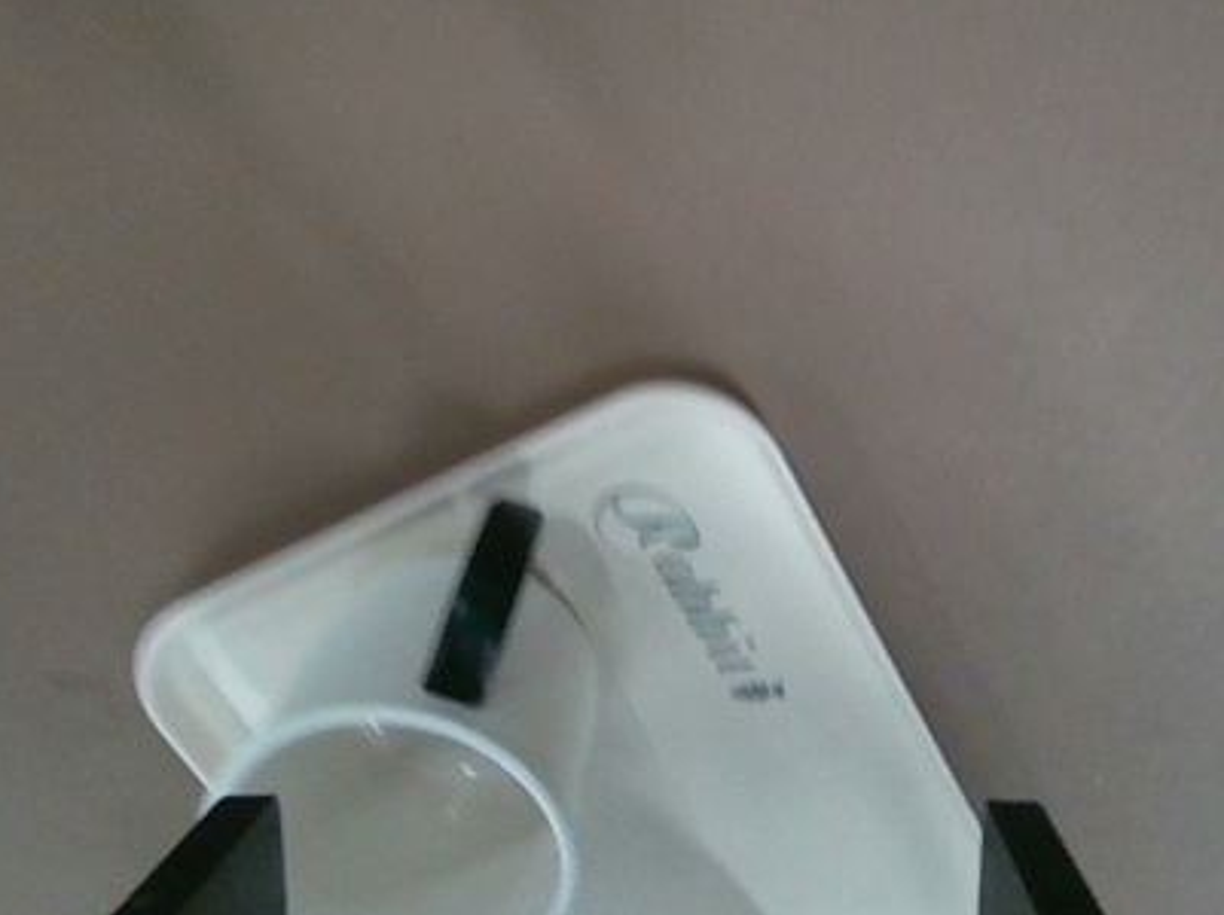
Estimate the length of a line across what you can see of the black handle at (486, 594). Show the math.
Physical size ≈ 5.6 cm
Edges: (451, 696), (519, 503)
Size in the image = √((519 - 451)² + (696 - 503)²) = 205 px
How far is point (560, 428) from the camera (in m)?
0.335
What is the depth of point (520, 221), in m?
0.322
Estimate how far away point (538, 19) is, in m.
0.302
